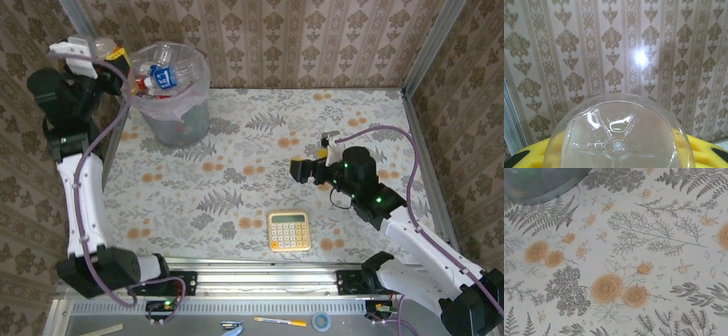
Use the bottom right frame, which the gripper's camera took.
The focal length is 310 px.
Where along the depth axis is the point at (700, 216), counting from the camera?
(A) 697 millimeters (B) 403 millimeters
(B) 403 millimeters
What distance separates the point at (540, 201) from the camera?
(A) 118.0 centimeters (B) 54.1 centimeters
(B) 54.1 centimeters
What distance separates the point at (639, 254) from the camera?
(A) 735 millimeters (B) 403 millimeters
(B) 403 millimeters
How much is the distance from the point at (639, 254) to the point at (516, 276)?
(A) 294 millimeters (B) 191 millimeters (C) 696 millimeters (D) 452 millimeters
(B) 191 millimeters
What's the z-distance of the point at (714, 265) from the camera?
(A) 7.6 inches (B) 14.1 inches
(B) 14.1 inches
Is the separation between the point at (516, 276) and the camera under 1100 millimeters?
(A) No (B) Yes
(B) Yes
